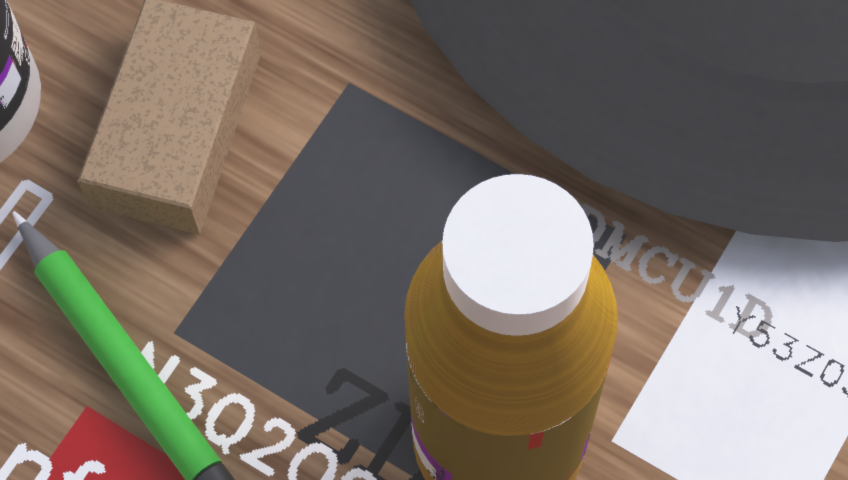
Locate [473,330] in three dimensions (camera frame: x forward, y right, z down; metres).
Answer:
(0.368, 0.010, 0.019)

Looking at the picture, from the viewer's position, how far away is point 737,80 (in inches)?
20.46

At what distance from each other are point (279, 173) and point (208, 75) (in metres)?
0.04

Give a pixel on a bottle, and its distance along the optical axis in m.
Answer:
(508, 336), 0.365 m

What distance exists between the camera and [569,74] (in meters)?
0.51

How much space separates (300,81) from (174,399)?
0.344ft

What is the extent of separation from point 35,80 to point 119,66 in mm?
25

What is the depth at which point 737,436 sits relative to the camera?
485mm

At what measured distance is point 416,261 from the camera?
1.658ft

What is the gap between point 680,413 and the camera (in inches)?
19.20

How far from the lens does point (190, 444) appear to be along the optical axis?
1.560 ft

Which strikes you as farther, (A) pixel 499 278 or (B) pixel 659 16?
(B) pixel 659 16

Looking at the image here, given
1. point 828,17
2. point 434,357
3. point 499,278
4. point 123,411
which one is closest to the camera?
point 499,278

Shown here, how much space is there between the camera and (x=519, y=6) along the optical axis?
0.52m

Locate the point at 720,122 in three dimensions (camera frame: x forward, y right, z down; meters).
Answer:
(0.509, 0.085, -0.034)

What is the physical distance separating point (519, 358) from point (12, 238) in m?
0.20

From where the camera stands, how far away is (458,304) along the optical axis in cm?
36.1

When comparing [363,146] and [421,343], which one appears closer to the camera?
[421,343]
